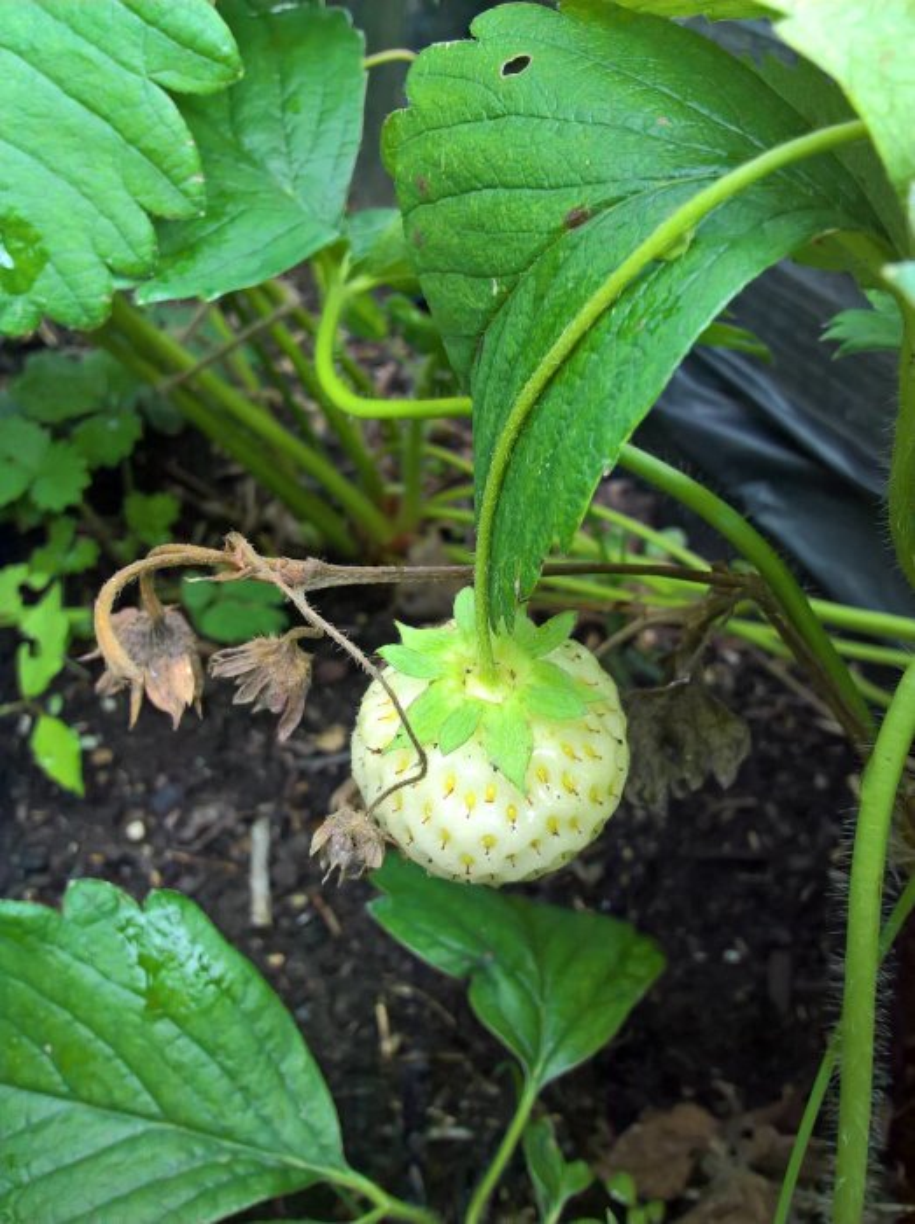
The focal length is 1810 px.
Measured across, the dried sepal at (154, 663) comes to 1.2 cm.
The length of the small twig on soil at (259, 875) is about 1.9 cm.
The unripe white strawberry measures 3.0 cm across.
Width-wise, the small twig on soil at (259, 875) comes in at 0.3 cm.
